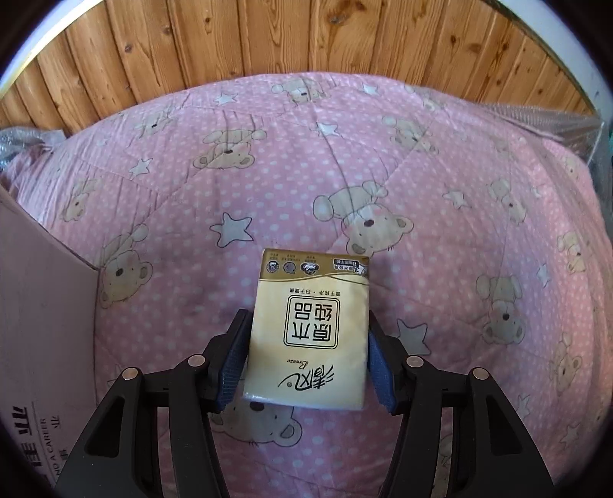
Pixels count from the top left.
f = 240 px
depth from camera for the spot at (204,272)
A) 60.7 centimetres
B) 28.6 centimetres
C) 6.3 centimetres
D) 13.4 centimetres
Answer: D)
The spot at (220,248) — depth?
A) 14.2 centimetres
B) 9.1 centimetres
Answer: A)
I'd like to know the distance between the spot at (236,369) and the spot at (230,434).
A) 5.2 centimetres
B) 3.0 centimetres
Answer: A)
